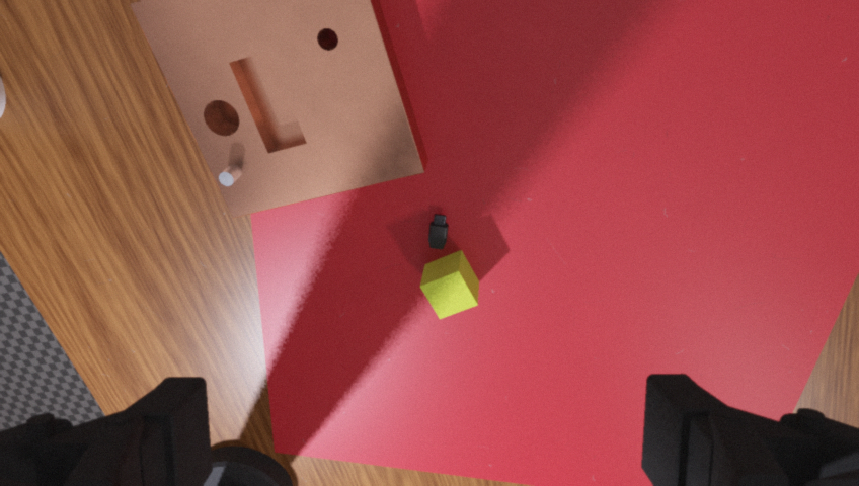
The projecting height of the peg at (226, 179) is 1.3 cm.
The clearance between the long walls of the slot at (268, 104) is 2.7 cm.
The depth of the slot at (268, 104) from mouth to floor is 1.2 cm.
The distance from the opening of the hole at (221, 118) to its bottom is 2.2 cm.
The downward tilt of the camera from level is 61°.
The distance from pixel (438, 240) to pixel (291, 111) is 12.6 cm.
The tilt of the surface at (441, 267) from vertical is 0°.
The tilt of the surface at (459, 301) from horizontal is 0°.
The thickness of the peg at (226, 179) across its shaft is 0.9 cm.
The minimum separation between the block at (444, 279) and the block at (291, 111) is 6.9 cm.
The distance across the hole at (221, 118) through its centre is 2.3 cm.
